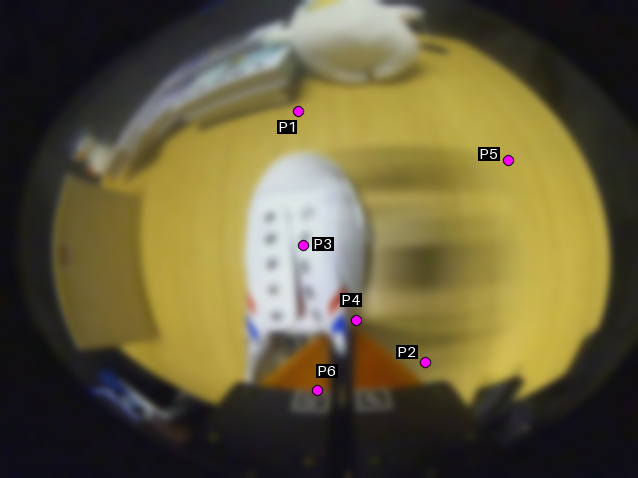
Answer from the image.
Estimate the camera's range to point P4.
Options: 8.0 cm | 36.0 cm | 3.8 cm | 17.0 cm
17.0 cm
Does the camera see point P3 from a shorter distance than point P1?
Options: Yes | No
Yes
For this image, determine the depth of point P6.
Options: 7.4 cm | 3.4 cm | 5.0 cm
7.4 cm
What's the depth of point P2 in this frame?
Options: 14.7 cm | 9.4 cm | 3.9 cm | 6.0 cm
14.7 cm
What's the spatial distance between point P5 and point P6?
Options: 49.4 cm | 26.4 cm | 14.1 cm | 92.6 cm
26.4 cm
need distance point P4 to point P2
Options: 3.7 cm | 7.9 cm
7.9 cm
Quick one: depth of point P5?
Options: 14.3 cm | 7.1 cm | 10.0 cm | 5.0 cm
14.3 cm
